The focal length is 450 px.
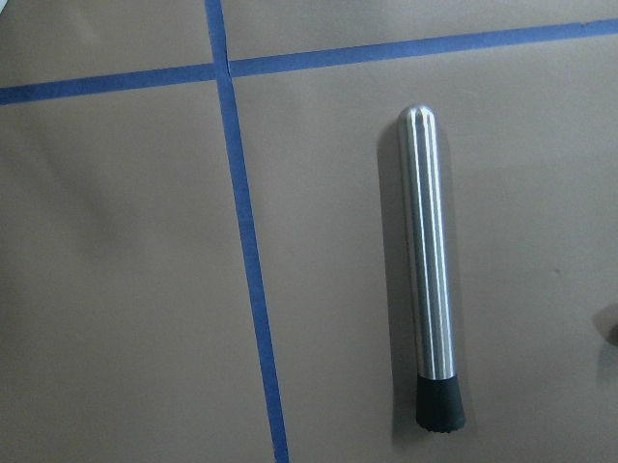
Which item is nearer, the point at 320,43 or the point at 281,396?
the point at 320,43

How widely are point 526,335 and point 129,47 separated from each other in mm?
321

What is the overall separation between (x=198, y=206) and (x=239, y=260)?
43mm

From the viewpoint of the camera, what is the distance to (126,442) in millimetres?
299

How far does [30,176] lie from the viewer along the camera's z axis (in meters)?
0.273

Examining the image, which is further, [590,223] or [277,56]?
[590,223]

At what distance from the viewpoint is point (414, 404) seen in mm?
313

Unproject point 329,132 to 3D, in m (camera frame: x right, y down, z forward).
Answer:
(0.013, -0.065, 0.285)

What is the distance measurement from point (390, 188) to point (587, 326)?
0.174 m

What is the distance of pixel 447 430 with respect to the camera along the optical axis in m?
0.290

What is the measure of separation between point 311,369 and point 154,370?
104 millimetres

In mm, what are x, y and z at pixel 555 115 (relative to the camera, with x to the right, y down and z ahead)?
(162, -79, 296)

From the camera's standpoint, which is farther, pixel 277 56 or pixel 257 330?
pixel 257 330

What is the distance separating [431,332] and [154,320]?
17.8cm

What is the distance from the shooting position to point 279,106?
28.1cm

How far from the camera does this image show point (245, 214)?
28.7cm

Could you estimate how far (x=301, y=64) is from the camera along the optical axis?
0.279 meters

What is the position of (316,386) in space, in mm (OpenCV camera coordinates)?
(5, 104, 305)

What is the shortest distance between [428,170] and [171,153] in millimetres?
159

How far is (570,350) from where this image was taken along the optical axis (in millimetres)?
318

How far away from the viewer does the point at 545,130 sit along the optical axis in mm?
296
